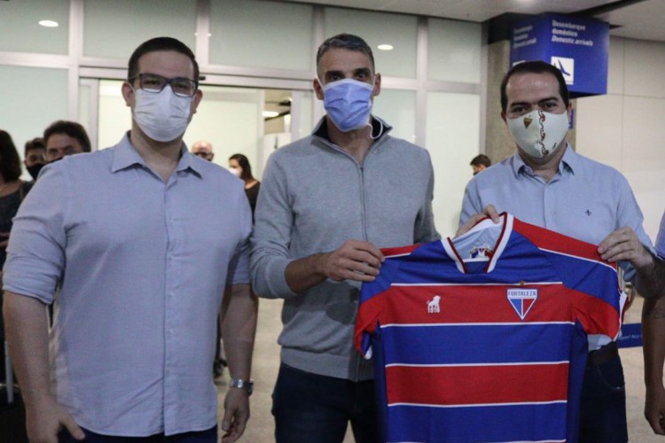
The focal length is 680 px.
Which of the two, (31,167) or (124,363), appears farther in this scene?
(31,167)

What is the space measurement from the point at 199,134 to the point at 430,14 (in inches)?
145

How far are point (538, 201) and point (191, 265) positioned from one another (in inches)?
41.7

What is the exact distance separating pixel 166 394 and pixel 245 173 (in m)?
5.14

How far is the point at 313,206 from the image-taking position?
1986 mm

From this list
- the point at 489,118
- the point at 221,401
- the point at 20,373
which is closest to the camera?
the point at 20,373

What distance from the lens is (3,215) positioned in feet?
11.6

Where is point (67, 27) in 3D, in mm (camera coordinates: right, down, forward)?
(-2906, -2127, 7438)

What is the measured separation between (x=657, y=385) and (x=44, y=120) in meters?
6.90

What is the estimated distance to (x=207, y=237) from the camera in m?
1.81

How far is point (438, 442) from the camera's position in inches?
72.0

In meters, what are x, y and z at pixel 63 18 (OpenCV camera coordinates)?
(-2.94, -2.23, 7.41)

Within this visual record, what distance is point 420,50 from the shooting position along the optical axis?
8727 mm

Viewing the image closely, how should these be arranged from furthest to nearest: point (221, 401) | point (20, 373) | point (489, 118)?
point (489, 118), point (221, 401), point (20, 373)

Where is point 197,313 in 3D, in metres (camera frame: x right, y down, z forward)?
(-0.36, 0.24, 1.80)

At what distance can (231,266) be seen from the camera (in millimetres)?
2057

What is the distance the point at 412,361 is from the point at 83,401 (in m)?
0.86

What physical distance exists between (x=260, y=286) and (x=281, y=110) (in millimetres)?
11154

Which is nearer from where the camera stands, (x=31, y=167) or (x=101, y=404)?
(x=101, y=404)

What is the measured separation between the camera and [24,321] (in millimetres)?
1665

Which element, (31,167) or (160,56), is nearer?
(160,56)

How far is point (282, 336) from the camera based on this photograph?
2.06m

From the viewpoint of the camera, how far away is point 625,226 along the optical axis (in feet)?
6.63
